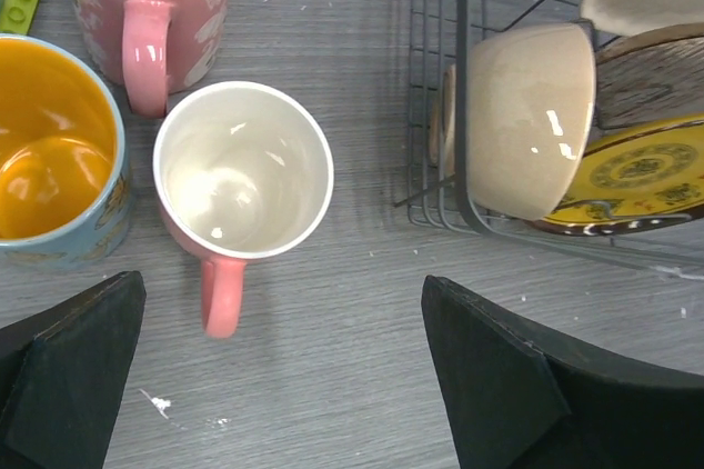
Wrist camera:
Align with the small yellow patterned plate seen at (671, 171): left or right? right
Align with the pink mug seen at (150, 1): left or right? left
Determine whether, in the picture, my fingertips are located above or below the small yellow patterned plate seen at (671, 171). below
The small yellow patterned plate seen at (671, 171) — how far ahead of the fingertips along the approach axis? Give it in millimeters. 134 millimeters
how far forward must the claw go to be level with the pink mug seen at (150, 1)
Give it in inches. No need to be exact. 5 inches
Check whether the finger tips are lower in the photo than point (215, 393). no
